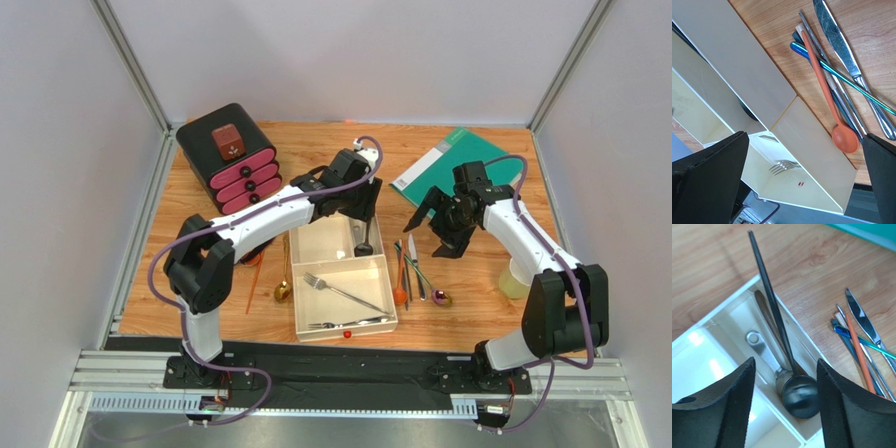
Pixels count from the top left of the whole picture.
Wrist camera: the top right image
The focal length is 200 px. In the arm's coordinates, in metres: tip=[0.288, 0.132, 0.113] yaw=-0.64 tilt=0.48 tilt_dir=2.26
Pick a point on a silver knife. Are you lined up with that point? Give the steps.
Silver knife: at (842, 47)
Where the gripper would land: (846, 70)
Offset right in the image ≈ -0.008 m
Offset up in the image ≈ 0.024 m
Image right, in the arm's axes = (cos(yaw), sin(yaw)) = (cos(-0.64), sin(-0.64)) = (0.802, -0.597)
Image up, in the arm's axes = (-sin(yaw), cos(yaw)) = (0.597, 0.802)
Move = offset right × image right + offset up × image up = -0.008 × (0.802, -0.597) + 0.024 × (0.597, 0.802) = (0.008, 0.024) m
New position = tip + move = (0.288, 0.132) + (0.008, 0.024) = (0.296, 0.156) m
Distance to move = √(0.008² + 0.024²) = 0.025 m
Lined up (within 0.02 m)? 0.025 ≥ 0.02, so no
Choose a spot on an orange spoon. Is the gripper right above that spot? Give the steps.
Orange spoon: at (844, 139)
Where the gripper would land: (846, 70)
Offset right in the image ≈ 0.011 m
Offset up in the image ≈ -0.102 m
Image right, in the arm's axes = (cos(yaw), sin(yaw)) = (cos(-0.64), sin(-0.64)) = (0.802, -0.597)
Image up, in the arm's axes = (-sin(yaw), cos(yaw)) = (0.597, 0.802)
Move = offset right × image right + offset up × image up = 0.011 × (0.802, -0.597) + (-0.102) × (0.597, 0.802) = (-0.052, -0.088) m
New position = tip + move = (0.288, 0.132) + (-0.052, -0.088) = (0.236, 0.044) m
Distance to move = √((-0.052)² + (-0.088)²) = 0.102 m
Lined up (within 0.02 m)? 0.102 ≥ 0.02, so no
